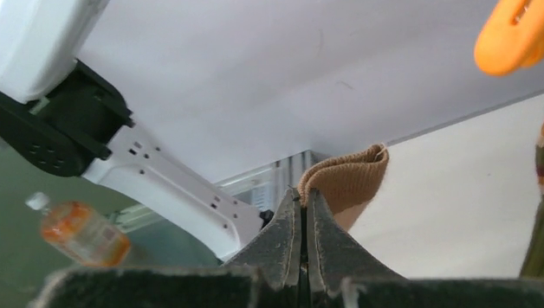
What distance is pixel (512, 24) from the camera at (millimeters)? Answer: 96 millimeters
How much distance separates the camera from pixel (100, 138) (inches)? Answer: 15.3 inches
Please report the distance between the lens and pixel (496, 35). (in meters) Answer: 0.099 meters
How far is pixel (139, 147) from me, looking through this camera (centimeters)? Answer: 40.6 centimeters
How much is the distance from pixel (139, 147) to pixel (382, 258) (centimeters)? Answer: 35.7 centimeters
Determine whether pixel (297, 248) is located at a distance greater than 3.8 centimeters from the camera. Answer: yes
